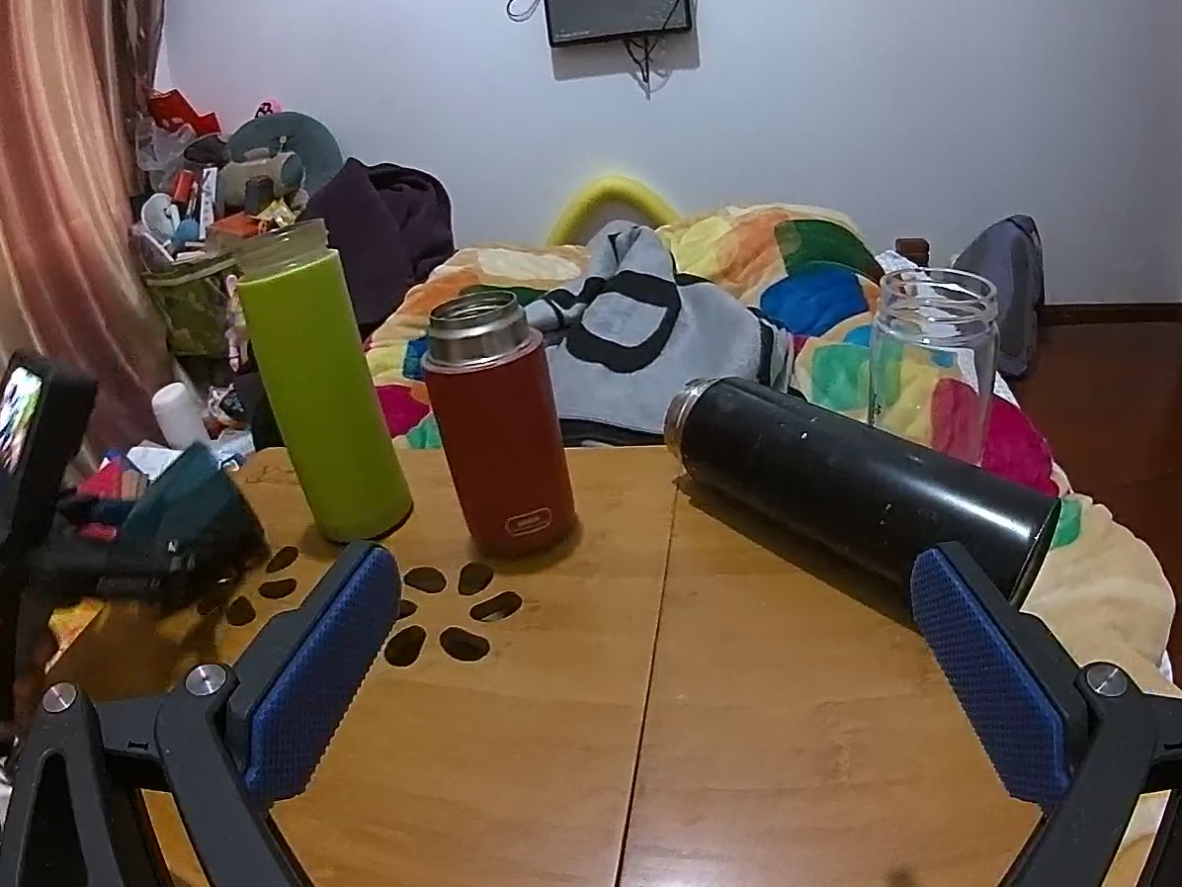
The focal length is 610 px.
The green bottle seen at column 294, row 282 sits 0.265 metres from the camera.
The red flask seen at column 485, row 367 measures 0.058 metres across.
Measured end to end, the red flask seen at column 485, row 367 is approximately 0.134 metres.
